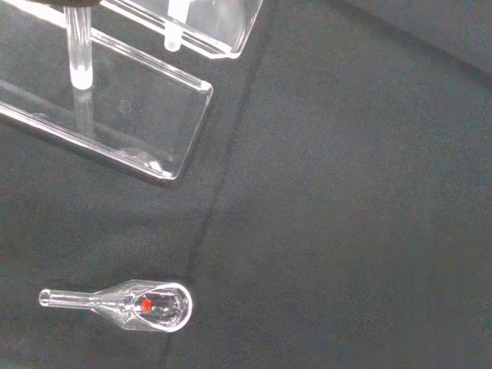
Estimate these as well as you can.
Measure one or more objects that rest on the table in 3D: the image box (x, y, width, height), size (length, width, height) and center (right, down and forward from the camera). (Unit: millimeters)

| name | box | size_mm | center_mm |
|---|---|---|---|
| clear glass weighing funnel | [38, 280, 154, 52] | [107, 34, 26] | [-93, 88, 344] |

